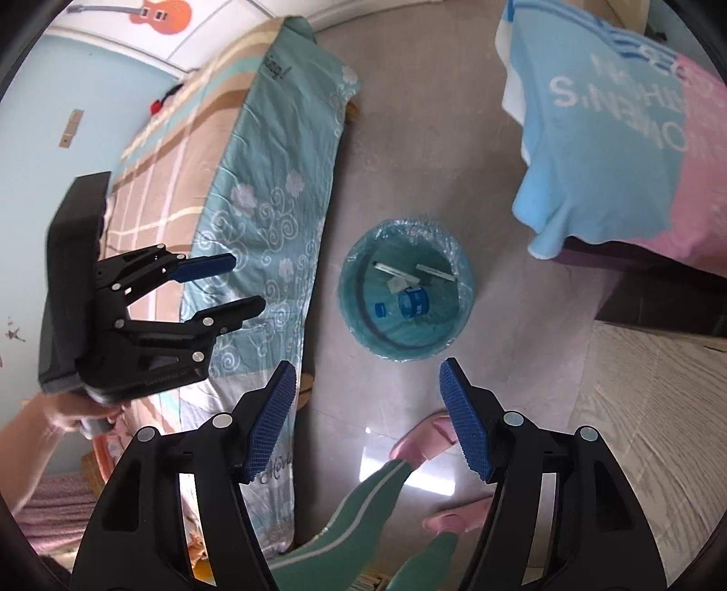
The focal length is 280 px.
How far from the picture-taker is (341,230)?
78.7 cm

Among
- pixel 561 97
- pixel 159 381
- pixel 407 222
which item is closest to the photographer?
pixel 159 381

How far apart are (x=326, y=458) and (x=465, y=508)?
0.47 m

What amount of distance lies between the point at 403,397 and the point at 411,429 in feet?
0.31

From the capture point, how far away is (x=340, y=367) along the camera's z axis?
78.2cm

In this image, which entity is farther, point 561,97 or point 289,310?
point 289,310

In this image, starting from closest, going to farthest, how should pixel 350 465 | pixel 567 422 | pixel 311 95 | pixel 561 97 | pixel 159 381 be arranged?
1. pixel 159 381
2. pixel 561 97
3. pixel 567 422
4. pixel 311 95
5. pixel 350 465

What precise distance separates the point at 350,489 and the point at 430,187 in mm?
956

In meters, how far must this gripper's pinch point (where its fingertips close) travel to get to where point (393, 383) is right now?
0.62

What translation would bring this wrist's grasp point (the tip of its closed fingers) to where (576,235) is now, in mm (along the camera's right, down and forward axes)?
(240, -106, 122)

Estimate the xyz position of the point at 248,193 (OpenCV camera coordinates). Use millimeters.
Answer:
(-238, -203, 496)

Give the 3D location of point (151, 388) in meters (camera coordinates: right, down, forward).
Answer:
(-0.111, 0.047, 0.105)

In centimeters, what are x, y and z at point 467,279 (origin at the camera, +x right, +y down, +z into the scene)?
(15.0, -2.4, 40.2)

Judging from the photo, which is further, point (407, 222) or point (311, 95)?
point (311, 95)

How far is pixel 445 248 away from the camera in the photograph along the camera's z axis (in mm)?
425

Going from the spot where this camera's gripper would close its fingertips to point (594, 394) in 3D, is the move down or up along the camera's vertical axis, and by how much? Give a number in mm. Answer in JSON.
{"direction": "down", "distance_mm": 163}

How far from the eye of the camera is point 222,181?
445 millimetres

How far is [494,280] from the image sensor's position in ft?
1.98

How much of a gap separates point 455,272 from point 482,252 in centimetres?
25.6

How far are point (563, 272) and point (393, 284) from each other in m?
0.40

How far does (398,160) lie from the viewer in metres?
0.71

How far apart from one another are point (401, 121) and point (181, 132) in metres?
0.64

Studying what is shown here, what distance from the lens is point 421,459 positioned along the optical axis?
62.1 cm

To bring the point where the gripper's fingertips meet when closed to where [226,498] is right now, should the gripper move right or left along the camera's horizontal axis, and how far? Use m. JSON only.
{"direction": "left", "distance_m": 0.036}

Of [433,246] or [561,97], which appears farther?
[433,246]

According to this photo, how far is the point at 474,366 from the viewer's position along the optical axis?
0.62 m

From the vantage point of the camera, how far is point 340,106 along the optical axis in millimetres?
646
